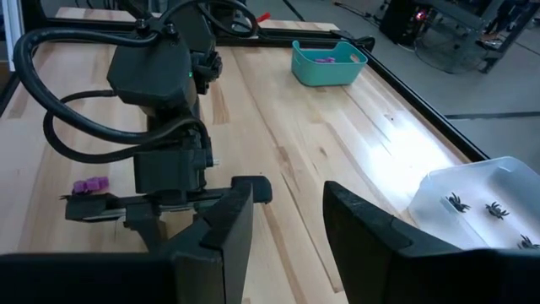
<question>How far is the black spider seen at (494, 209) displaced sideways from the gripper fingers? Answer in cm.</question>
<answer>right by 32.2 cm</answer>
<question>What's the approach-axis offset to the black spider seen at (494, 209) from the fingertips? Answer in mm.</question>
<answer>247 mm</answer>
